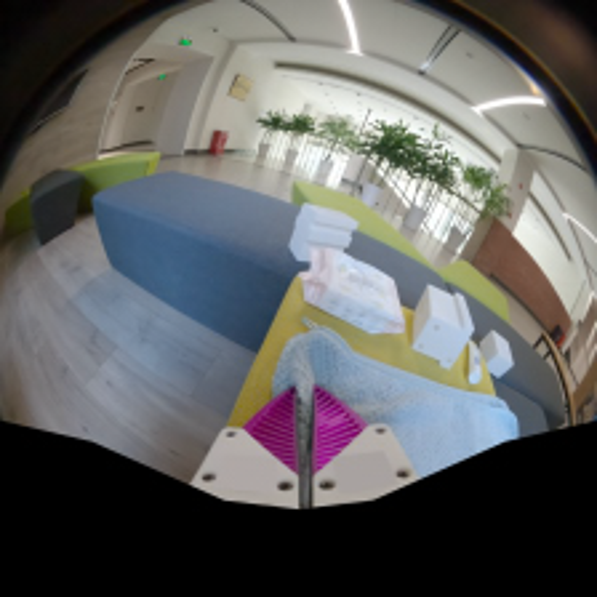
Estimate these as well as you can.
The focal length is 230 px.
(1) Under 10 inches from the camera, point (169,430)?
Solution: Nope.
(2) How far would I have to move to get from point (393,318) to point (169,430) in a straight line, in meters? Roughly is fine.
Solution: 0.57 meters.
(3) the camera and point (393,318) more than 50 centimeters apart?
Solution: Nope.
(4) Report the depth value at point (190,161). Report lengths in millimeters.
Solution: 3351 millimeters.
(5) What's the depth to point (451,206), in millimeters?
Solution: 3731 millimeters.
